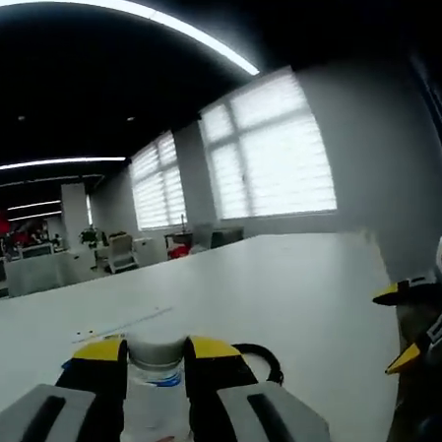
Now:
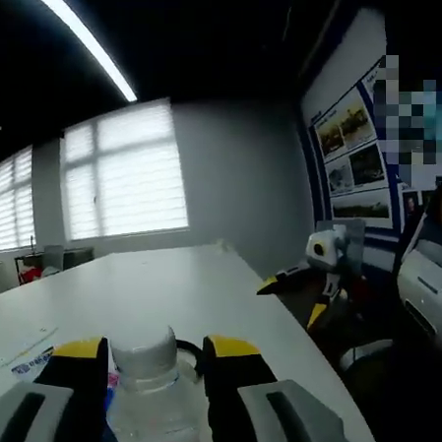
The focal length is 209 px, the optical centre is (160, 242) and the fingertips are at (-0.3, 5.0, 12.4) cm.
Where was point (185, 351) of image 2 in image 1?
[253, 356]
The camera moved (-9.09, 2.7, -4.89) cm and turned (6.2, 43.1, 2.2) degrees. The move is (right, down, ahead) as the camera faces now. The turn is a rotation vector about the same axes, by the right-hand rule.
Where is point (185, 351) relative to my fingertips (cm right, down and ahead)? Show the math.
Same point in image 1: (253, 356)
Lens distortion: too large to triangulate
Depth ≈ 34.3 cm
Right of the camera ≈ 4.6 cm
Down from the camera ≈ 20.0 cm
From the fingertips = (right, down, depth) - fingertips = (4.6, 20.0, 34.3) - (-0.3, 5.0, 12.4) = (4.9, 15.0, 21.9) cm
If I closed now, would that point be between the fingertips? no
